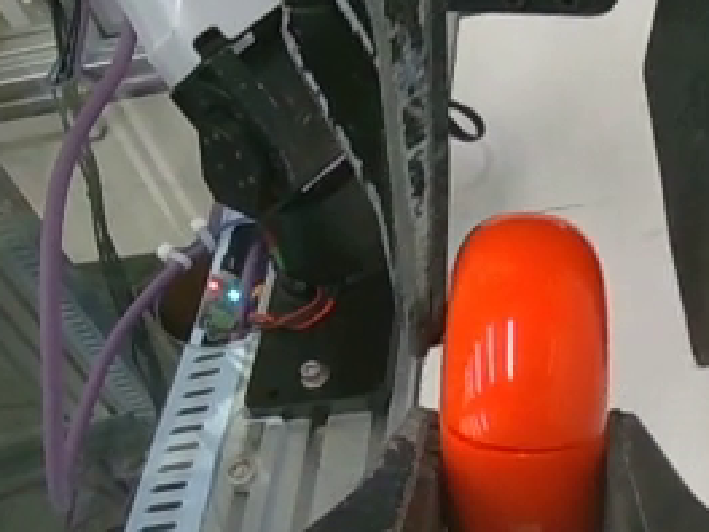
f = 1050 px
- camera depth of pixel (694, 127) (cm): 14
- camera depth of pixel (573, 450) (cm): 12
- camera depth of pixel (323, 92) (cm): 18
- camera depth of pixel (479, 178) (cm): 57
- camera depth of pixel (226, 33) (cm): 44
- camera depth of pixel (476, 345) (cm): 12
